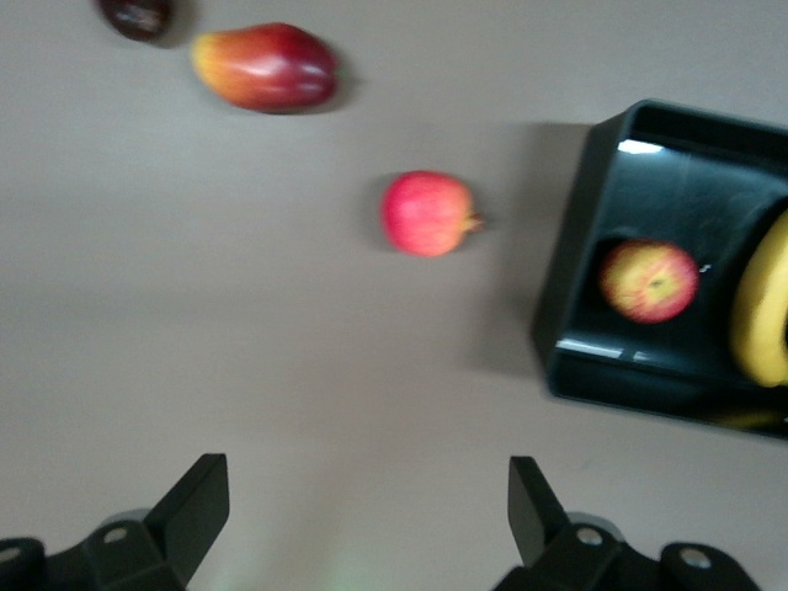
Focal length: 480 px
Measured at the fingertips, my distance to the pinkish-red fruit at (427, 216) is 27.0 cm.
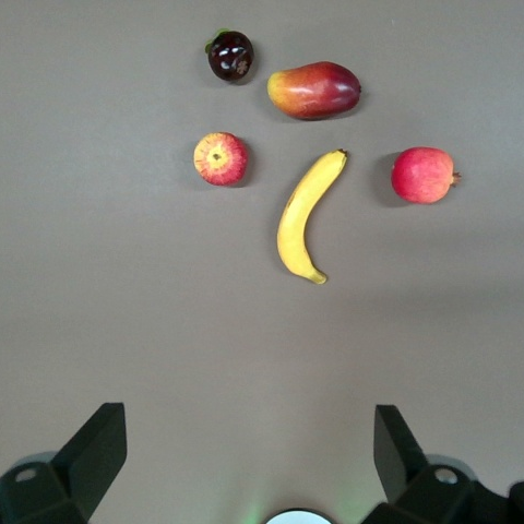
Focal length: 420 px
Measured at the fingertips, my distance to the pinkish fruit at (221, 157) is 44.7 cm.
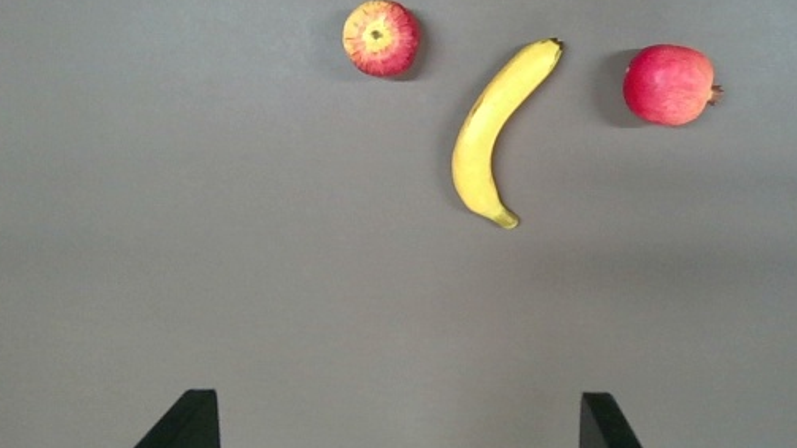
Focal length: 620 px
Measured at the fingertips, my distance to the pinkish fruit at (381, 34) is 44.9 cm.
